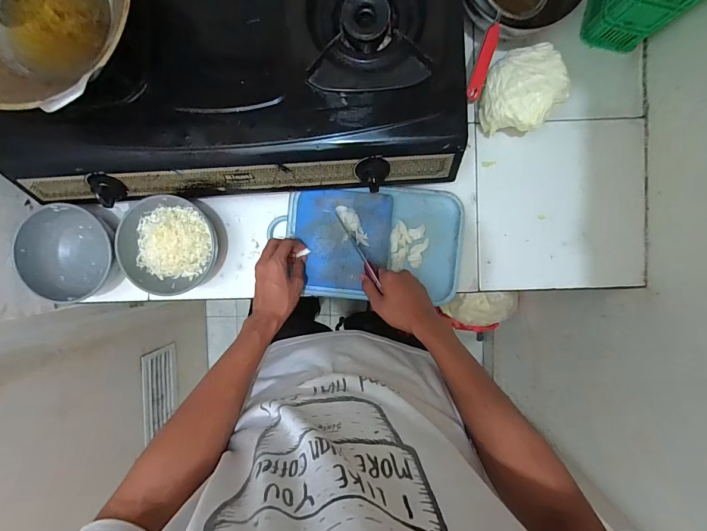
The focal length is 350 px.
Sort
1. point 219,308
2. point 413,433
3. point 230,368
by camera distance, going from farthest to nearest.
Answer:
point 219,308
point 230,368
point 413,433

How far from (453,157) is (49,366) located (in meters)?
0.920

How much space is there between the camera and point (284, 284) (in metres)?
0.519

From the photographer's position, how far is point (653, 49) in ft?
2.001

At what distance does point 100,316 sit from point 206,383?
66.3cm

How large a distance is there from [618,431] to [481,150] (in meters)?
0.694

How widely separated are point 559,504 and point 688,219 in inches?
20.31

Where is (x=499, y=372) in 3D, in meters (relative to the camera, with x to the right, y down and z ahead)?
(0.541, 0.398, 1.291)

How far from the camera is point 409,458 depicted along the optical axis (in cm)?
31.1

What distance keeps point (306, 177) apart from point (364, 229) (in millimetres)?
131

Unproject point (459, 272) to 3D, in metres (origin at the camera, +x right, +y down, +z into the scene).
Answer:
(0.190, 0.013, 0.624)

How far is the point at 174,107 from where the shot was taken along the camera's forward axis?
1.670ft

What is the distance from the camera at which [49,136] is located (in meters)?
0.512

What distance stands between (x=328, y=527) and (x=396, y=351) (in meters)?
0.281

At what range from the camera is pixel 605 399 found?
0.804 metres

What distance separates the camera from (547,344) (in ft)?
3.276

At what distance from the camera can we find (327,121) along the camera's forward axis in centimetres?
51.2

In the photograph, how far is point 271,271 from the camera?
0.520m

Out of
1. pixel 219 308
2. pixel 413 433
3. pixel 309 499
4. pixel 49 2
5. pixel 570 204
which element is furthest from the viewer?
pixel 219 308

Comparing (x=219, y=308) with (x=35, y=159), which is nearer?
(x=35, y=159)

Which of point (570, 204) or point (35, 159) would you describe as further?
point (570, 204)

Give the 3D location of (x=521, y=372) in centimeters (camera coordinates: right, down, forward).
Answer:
(53.8, 34.5, 111.8)

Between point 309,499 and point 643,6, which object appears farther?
point 643,6
